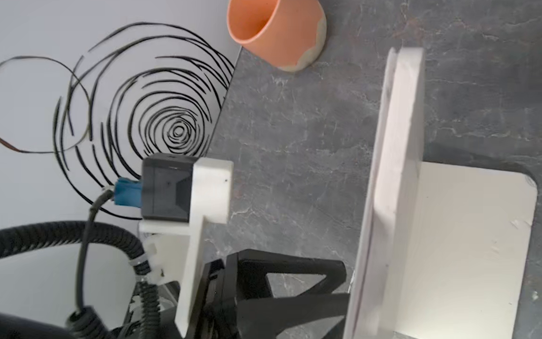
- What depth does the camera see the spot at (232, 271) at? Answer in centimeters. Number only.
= 20.0
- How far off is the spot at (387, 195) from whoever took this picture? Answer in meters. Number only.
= 0.118
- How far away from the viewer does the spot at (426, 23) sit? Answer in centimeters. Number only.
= 32.5
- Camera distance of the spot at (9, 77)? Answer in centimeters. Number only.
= 44.1
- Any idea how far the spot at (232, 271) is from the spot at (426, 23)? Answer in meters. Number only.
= 0.297
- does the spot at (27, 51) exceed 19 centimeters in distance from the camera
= yes
